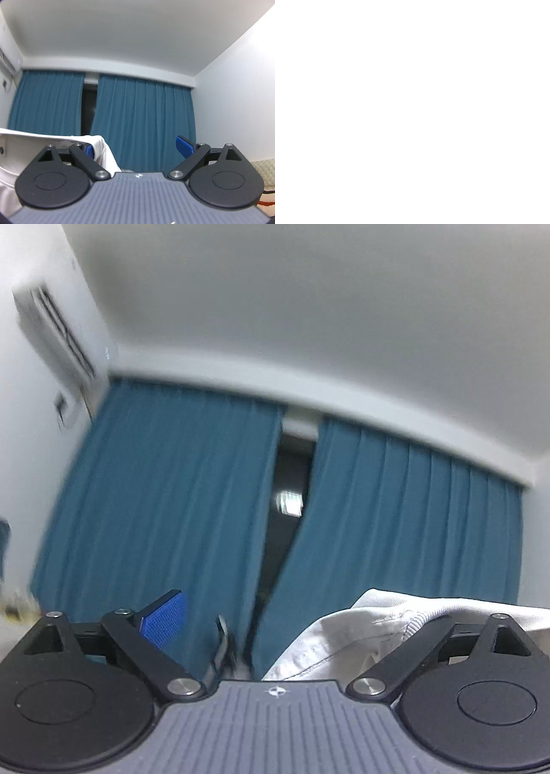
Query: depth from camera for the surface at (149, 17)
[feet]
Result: roughly 3.7ft
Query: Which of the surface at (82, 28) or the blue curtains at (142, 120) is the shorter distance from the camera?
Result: the surface at (82, 28)
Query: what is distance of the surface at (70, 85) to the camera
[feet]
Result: roughly 5.7ft
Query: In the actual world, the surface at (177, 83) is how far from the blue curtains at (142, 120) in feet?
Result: roughly 3.0ft
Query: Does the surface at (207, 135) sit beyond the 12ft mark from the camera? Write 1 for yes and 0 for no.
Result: 0
